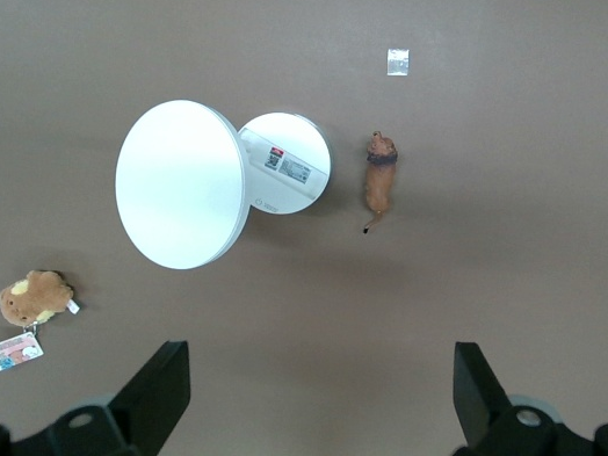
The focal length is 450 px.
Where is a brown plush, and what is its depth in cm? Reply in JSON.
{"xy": [29, 302], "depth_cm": 55.1}
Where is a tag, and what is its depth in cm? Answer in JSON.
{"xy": [6, 354], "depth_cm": 58.9}
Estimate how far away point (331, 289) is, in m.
0.575
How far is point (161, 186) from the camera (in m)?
0.311
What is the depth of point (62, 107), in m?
0.543
